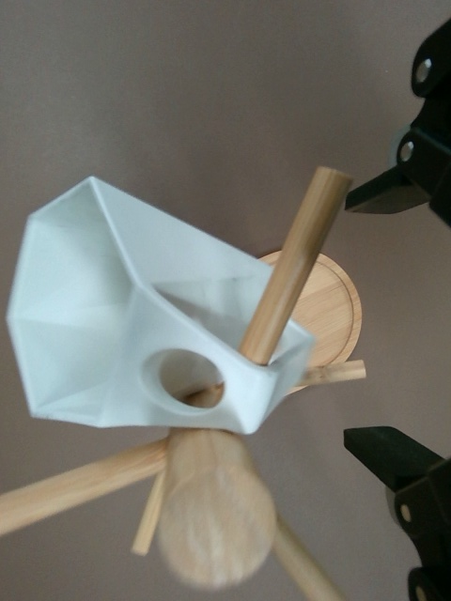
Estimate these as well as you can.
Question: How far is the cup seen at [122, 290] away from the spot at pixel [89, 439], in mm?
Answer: 240 millimeters.

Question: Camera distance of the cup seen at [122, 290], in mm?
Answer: 169 millimeters.

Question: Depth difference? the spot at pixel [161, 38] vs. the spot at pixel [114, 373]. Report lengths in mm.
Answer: 271 millimeters.

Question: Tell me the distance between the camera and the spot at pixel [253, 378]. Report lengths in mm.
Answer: 99 millimeters.

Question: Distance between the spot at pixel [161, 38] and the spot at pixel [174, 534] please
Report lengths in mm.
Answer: 446 millimeters.

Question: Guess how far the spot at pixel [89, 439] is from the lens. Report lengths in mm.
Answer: 346 millimeters.

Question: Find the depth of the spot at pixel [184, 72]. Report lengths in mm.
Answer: 380 millimeters.

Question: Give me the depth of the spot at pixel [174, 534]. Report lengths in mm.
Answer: 77 millimeters.

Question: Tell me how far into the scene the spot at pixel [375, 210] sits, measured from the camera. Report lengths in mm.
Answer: 148 millimeters.

